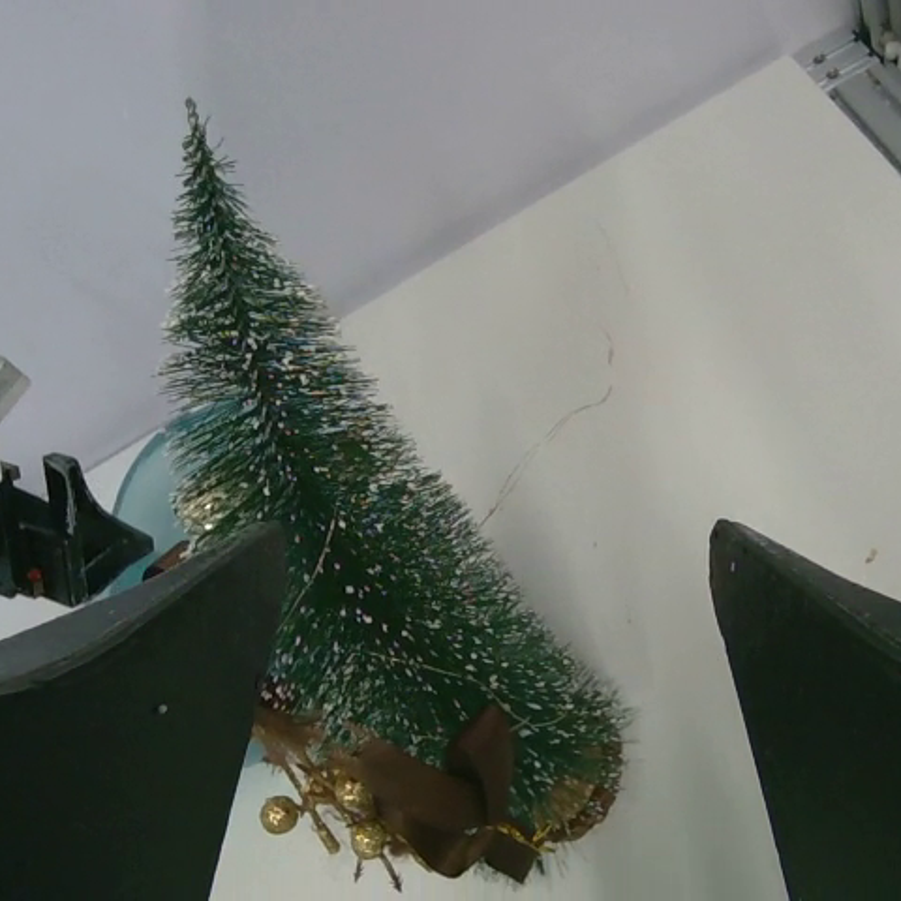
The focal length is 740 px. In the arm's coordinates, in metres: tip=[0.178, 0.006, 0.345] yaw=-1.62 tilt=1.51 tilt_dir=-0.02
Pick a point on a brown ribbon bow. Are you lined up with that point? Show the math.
Brown ribbon bow: pixel (447, 811)
Going straight down, the gripper lands at: (821, 801)
Gap right in the image ≈ -0.089 m
Gap up in the image ≈ -0.027 m
Image right, in the arm's axes = (cos(yaw), sin(yaw)) = (cos(-1.62), sin(-1.62)) = (-0.049, -0.999)
Image up, in the arm's axes = (-sin(yaw), cos(yaw)) = (0.999, -0.049)
Move = gap right × image right + gap up × image up = -0.089 × (-0.049, -0.999) + (-0.027) × (0.999, -0.049) = (-0.023, 0.090) m
Target = tip + move = (0.178, 0.006) + (-0.023, 0.090) = (0.155, 0.096) m
Length of the move = √((-0.023)² + 0.090²) = 0.093 m
Lined up (within 0.02 m)? 0.093 ≥ 0.02, so no
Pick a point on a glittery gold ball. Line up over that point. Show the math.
Glittery gold ball: pixel (351, 793)
Going straight down, the gripper lands at: (821, 801)
Gap right in the image ≈ -0.111 m
Gap up in the image ≈ -0.023 m
Image right, in the arm's axes = (cos(yaw), sin(yaw)) = (cos(-1.62), sin(-1.62)) = (-0.049, -0.999)
Image up, in the arm's axes = (-sin(yaw), cos(yaw)) = (0.999, -0.049)
Move = gap right × image right + gap up × image up = -0.111 × (-0.049, -0.999) + (-0.023) × (0.999, -0.049) = (-0.018, 0.112) m
Target = tip + move = (0.178, 0.006) + (-0.018, 0.112) = (0.160, 0.118) m
Length of the move = √((-0.018)² + 0.112²) = 0.113 m
Lined up before the move (within 0.02 m)? 0.113 ≥ 0.02, so no
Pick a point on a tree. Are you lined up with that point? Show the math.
Tree: pixel (410, 633)
Going straight down, the gripper lands at: (821, 801)
Gap right in the image ≈ -0.078 m
Gap up in the image ≈ 0.021 m
Image right, in the arm's axes = (cos(yaw), sin(yaw)) = (cos(-1.62), sin(-1.62)) = (-0.049, -0.999)
Image up, in the arm's axes = (-sin(yaw), cos(yaw)) = (0.999, -0.049)
Move = gap right × image right + gap up × image up = -0.078 × (-0.049, -0.999) + 0.021 × (0.999, -0.049) = (0.025, 0.077) m
Target = tip + move = (0.178, 0.006) + (0.025, 0.077) = (0.203, 0.083) m
Length of the move = √(0.025² + 0.077²) = 0.081 m
Lined up (within 0.02 m)? 0.081 ≥ 0.02, so no
